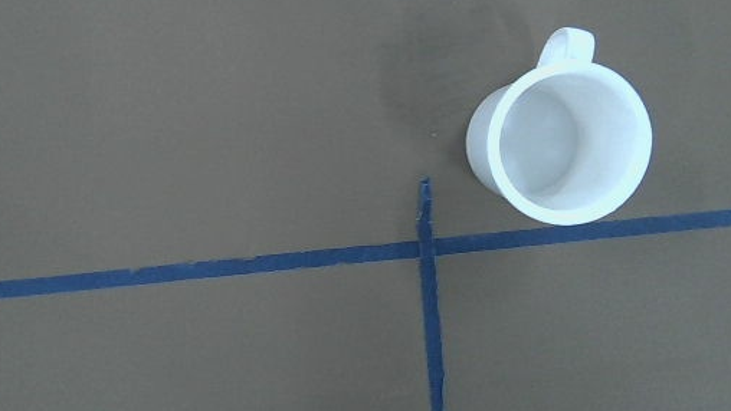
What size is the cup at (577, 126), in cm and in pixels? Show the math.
Actual size ≈ 7.7 cm
Edge pixels: (505, 196), (626, 81)
Size in pixels = √((626 − 505)² + (196 − 81)²) = 167 px
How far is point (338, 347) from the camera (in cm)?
38.6
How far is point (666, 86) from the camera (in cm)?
38.2
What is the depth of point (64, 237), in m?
0.380
